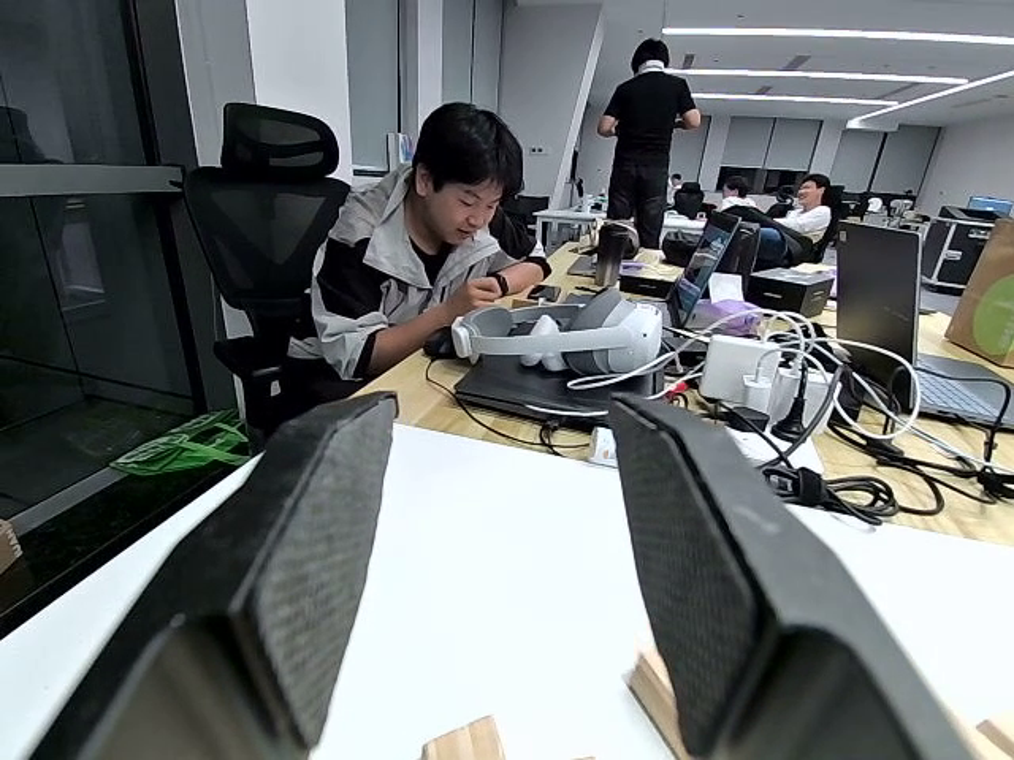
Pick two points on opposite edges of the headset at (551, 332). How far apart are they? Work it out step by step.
Real span ≈ 28.1 cm
Edge pixels: (452, 332), (661, 332)
Span in the image = 661 - 452 = 209 px
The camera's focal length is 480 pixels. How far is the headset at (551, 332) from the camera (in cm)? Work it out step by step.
Distance = focal length · real span / span in the image = 480 · 28.1 / 209 = 64.5 cm
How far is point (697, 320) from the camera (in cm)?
101.9
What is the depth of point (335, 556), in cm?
7.2
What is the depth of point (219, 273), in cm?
109.3
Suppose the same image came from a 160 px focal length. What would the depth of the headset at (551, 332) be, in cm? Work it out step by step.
Distance = focal length · real span / span in the image = 160 · 28.1 / 209 = 21.5 cm
